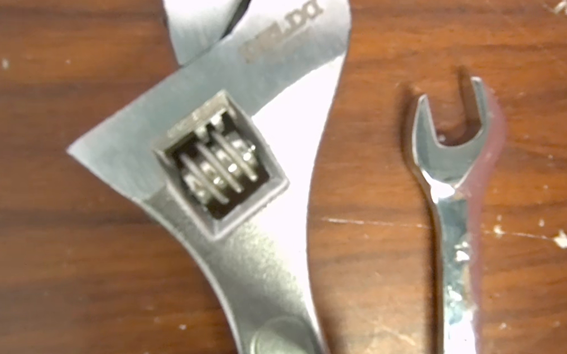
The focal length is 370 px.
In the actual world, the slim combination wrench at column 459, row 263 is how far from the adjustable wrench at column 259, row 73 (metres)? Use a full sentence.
The actual distance between the slim combination wrench at column 459, row 263 and the adjustable wrench at column 259, row 73 is close to 0.074 m.
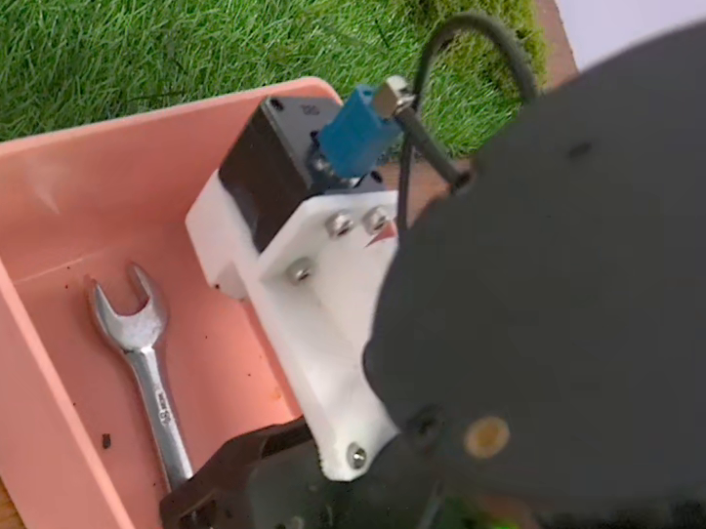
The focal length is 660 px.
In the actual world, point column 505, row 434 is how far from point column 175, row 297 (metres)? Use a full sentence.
The actual distance between point column 505, row 434 and point column 175, row 297 is close to 0.233 m.
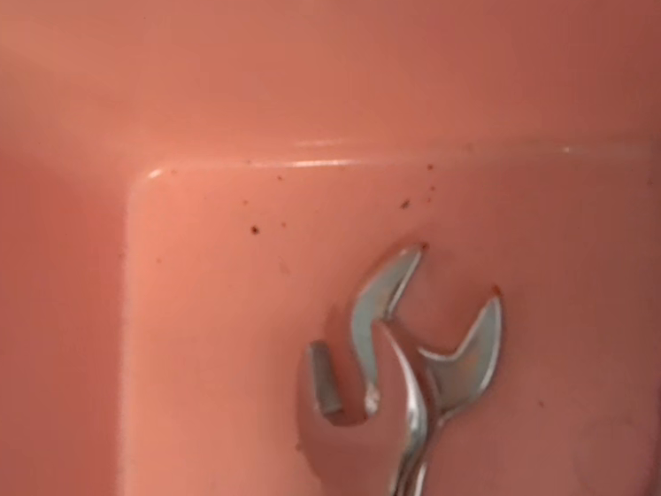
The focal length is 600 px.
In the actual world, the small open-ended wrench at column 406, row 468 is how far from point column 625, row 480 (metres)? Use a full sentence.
The actual distance between the small open-ended wrench at column 406, row 468 and point column 625, row 480 is close to 0.038 m.
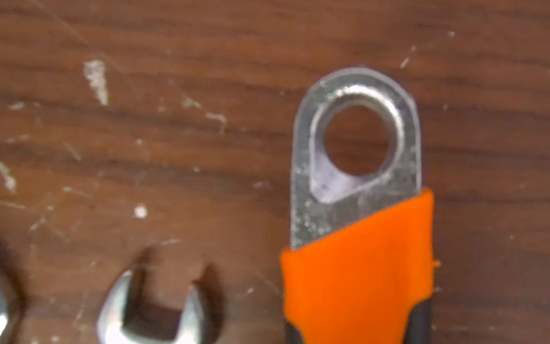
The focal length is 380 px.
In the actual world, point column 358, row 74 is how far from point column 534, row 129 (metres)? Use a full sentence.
The actual distance between point column 358, row 74 and point column 534, row 129 is close to 0.050 m.
